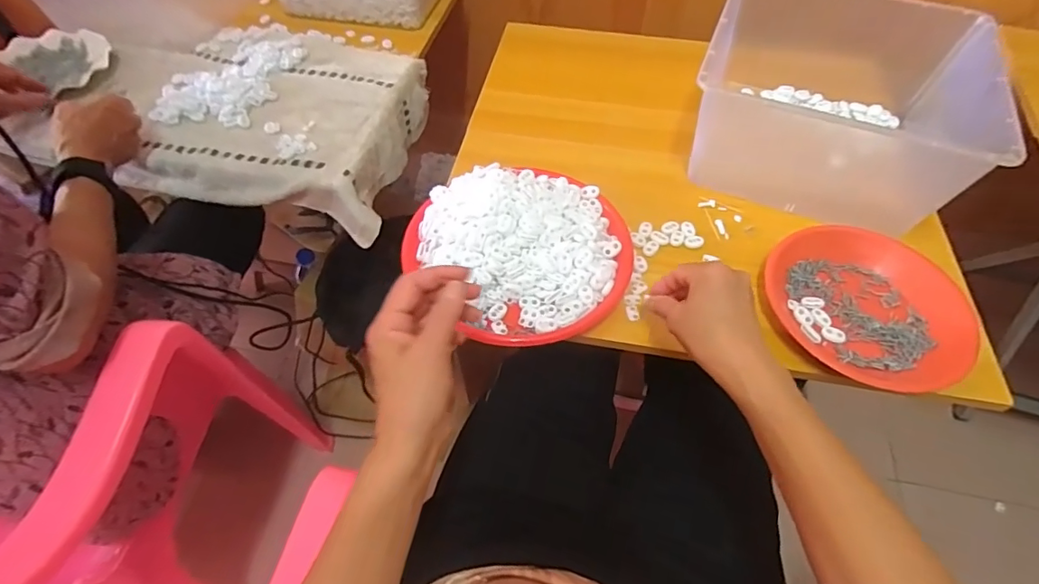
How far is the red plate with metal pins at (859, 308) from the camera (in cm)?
52.1
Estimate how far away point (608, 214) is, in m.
0.530
